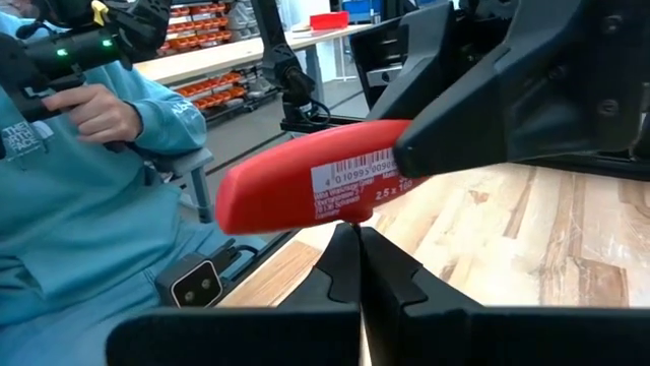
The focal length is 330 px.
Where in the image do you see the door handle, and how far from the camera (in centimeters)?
Door handle not visible.
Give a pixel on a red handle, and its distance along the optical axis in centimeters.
(x=306, y=188), 8.4 centimetres
